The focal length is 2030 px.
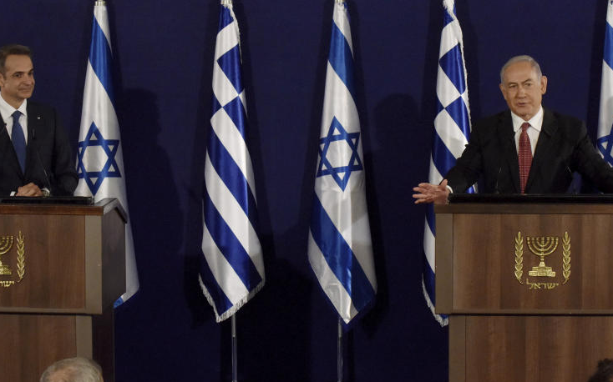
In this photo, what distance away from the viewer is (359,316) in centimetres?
1109

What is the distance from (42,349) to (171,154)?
391 cm

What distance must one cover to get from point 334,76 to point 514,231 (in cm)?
368

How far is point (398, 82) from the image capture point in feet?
37.3

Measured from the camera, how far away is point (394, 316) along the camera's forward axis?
1157cm

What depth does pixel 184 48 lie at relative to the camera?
37.8 ft

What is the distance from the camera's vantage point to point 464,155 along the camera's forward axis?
920 cm

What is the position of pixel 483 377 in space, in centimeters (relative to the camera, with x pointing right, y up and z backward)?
(67, -70, -763)

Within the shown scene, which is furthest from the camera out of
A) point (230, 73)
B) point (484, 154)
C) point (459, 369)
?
point (230, 73)

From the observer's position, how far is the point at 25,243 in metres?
7.70

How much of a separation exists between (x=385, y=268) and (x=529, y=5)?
5.58ft

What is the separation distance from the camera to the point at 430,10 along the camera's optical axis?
11325 millimetres

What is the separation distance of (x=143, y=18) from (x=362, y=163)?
1.54 metres

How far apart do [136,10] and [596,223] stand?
15.4ft

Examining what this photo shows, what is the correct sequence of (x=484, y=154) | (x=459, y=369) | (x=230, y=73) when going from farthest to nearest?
(x=230, y=73), (x=484, y=154), (x=459, y=369)

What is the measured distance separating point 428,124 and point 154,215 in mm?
1657

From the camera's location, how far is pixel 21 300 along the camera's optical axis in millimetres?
7742

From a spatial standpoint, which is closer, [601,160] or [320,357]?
[601,160]

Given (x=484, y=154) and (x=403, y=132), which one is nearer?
(x=484, y=154)

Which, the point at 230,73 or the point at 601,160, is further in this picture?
the point at 230,73

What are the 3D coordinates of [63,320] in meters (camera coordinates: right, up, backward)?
(-0.93, -0.50, -7.74)

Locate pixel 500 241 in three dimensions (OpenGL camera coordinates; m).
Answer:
(0.71, -0.19, -7.47)

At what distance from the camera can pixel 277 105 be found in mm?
11475
